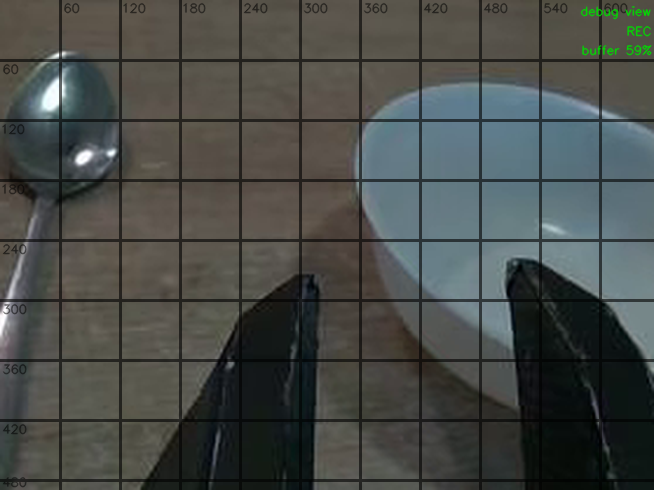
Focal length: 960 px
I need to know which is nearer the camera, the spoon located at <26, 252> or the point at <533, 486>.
The point at <533, 486>.
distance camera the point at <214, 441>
Around 8.1 centimetres.
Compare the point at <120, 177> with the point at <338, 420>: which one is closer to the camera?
The point at <338, 420>.
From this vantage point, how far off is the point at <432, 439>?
Around 26.1 centimetres.
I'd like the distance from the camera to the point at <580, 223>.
Around 33.8 centimetres.
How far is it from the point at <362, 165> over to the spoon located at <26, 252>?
Around 9.8 centimetres.
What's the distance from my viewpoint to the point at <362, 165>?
Around 28.0 centimetres.
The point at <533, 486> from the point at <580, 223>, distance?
Around 25.8 centimetres.
